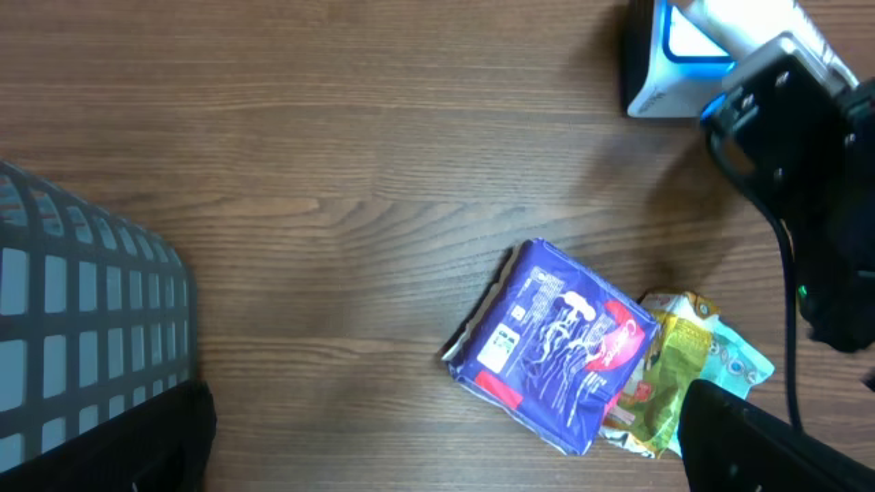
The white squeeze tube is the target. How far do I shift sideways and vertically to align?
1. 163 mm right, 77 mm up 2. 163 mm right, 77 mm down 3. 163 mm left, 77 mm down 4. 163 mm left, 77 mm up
1
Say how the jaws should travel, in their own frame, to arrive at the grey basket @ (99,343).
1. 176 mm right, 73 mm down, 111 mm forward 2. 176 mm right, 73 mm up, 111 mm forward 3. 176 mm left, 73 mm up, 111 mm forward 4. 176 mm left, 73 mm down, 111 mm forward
4
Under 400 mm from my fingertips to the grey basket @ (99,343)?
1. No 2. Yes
2
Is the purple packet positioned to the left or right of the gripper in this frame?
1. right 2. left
1
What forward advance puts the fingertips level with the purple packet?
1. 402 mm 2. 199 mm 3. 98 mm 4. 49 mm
2
